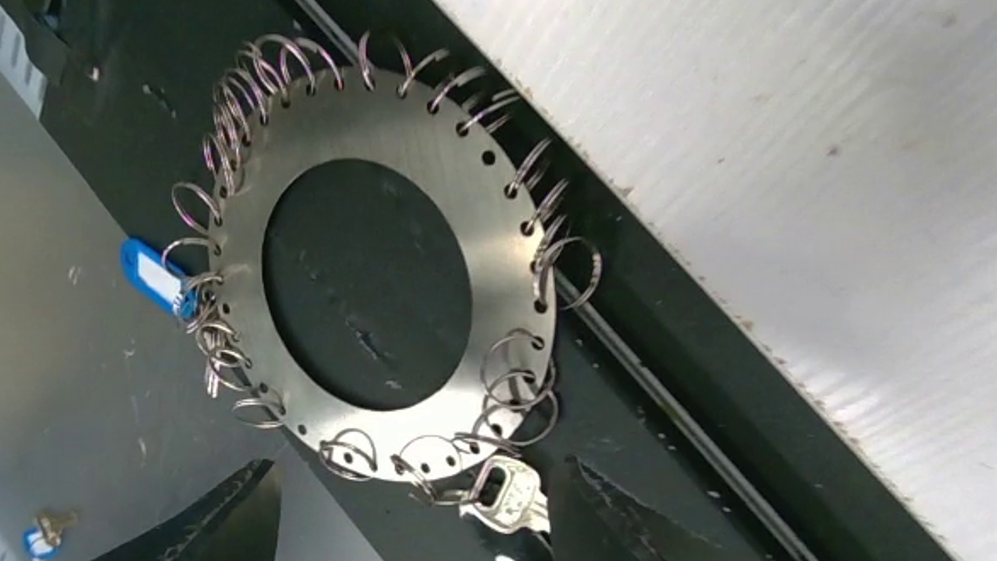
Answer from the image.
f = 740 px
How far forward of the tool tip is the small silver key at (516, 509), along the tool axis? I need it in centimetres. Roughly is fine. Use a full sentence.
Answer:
Depth-wise, along the approach, the small silver key at (516, 509) lies in front of the fingers by 4 cm.
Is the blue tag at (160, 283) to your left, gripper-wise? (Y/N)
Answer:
Y
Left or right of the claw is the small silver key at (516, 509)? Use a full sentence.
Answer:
To reach the small silver key at (516, 509), the hand has to go right.
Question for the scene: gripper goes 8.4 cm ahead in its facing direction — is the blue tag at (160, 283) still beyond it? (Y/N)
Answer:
Y
